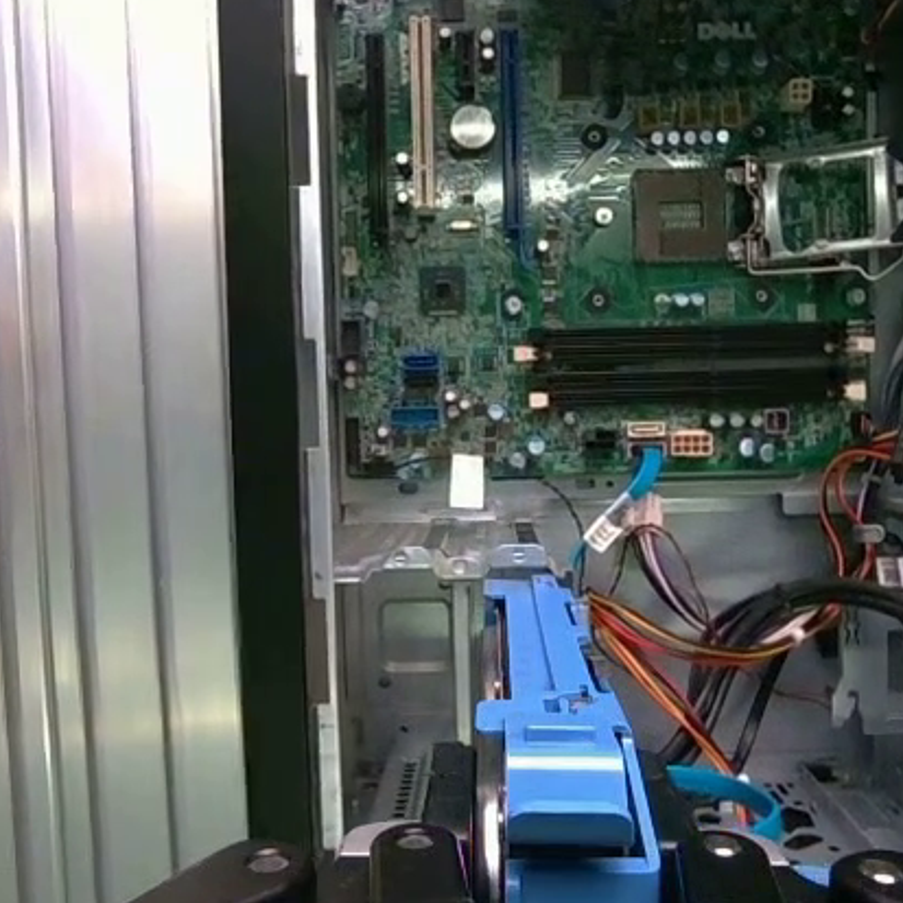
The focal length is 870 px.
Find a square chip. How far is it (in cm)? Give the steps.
Pixel: (681, 206)
Edge pixels: (679, 169), (679, 261)
Apparent size = 261 − 169 = 92 px
Actual size ≈ 4.2 cm
Distance = focal length × actual size / apparent size = 870 × 4.2 / 92 = 39.7 cm
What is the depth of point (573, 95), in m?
0.40
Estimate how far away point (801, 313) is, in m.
0.40
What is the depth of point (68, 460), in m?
0.42
